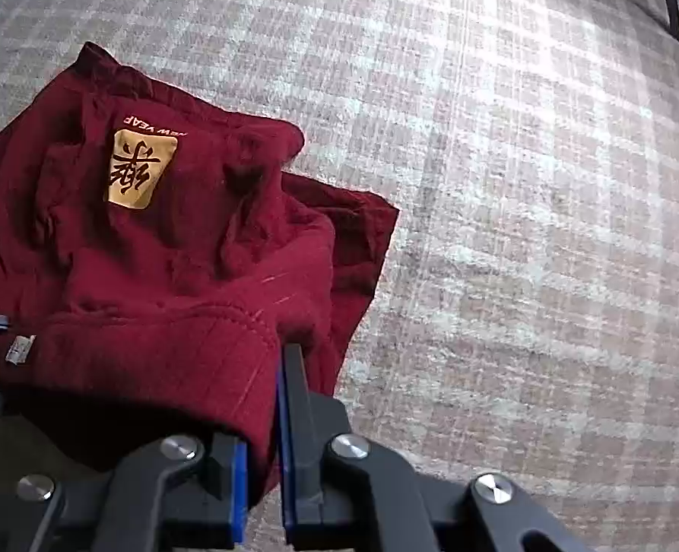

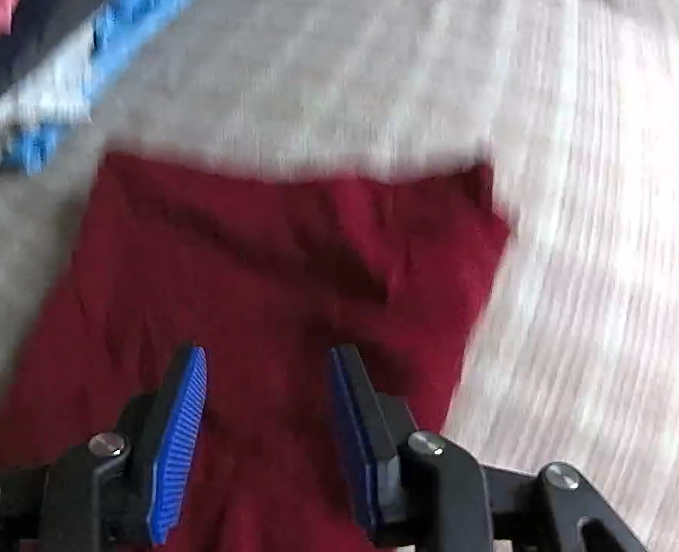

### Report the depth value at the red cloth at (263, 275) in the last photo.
0.230 m

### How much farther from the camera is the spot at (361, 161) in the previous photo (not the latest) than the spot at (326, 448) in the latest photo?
0.062 m

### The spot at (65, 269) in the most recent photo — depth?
0.244 m

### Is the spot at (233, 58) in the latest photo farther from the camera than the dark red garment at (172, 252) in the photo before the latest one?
yes

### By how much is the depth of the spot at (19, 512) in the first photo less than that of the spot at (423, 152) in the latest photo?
0.195 m

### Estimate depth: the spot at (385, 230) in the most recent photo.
0.230 m

